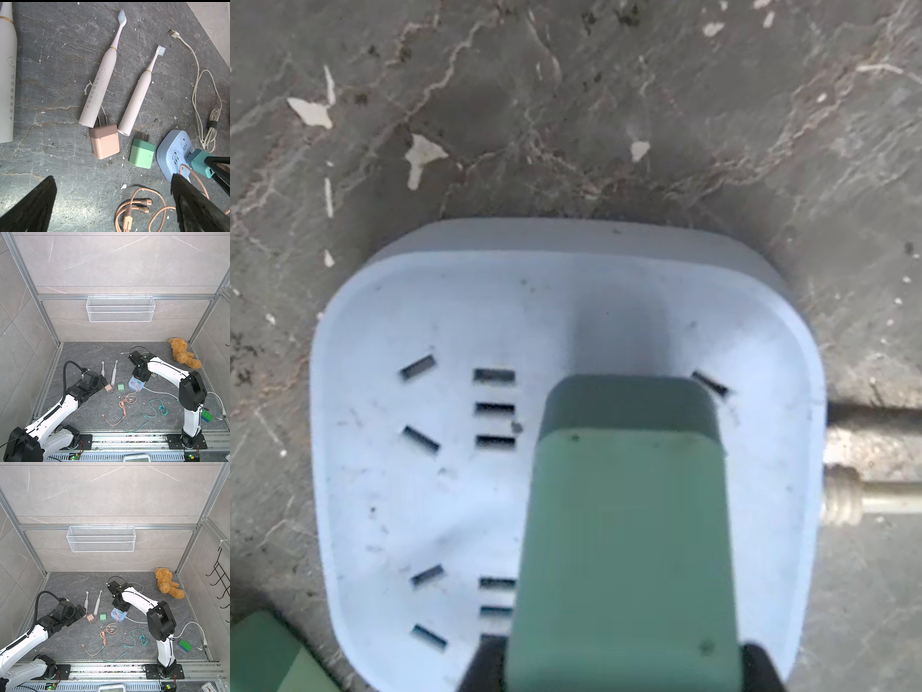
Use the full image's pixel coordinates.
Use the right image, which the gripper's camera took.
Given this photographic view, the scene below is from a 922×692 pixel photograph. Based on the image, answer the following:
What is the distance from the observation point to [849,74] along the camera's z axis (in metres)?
0.136

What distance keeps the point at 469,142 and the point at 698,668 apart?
4.11 inches

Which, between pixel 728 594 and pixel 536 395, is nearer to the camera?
pixel 728 594

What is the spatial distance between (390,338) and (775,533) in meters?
0.078

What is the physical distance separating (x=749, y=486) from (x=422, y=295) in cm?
6.7

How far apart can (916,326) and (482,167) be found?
0.098m

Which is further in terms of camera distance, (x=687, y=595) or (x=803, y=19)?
(x=803, y=19)

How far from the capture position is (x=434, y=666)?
0.524 feet

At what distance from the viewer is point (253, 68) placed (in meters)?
0.151

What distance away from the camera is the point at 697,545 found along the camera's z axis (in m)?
0.095

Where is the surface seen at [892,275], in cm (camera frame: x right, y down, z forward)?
(6.7, -1.4, 14.9)

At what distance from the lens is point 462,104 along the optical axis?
0.148 metres

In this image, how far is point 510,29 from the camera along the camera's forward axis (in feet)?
0.462

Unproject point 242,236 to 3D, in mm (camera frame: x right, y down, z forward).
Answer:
(-72, -23, 165)

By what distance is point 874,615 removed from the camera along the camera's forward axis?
0.588 feet

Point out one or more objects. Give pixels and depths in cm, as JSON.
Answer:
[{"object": "teal adapter", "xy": [628, 510], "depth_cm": 9.9}, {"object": "blue power strip", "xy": [402, 510], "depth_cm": 14.7}]

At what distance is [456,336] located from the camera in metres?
0.133

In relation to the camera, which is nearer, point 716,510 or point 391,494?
point 716,510
